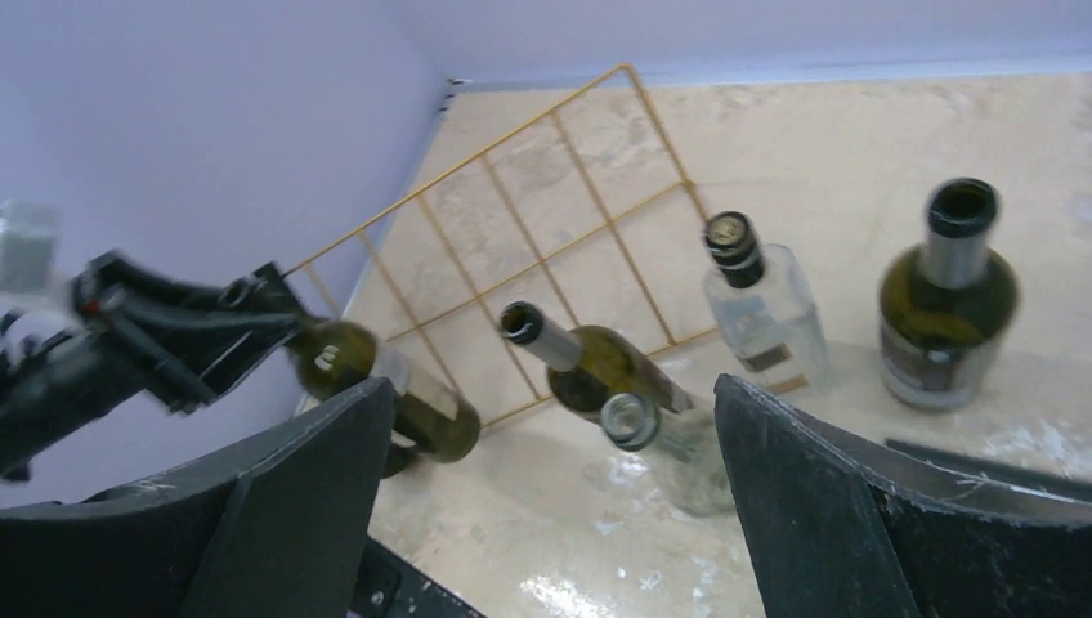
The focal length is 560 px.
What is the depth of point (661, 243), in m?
0.677
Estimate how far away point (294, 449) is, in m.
0.091
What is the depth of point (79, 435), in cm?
71.2
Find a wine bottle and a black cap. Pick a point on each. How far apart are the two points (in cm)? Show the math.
Wine bottle: at (596, 367), depth ~ 41.9 cm
Black cap: at (965, 200), depth ~ 26.3 cm
Difference in the image plane ~ 18.9 cm
Depth difference = 41.9 - 26.3 = 15.6 cm
Distance = sqrt(difference in the image plane**2 + depth difference**2) = sqrt(18.9**2 + 15.6**2) = 24.5 cm
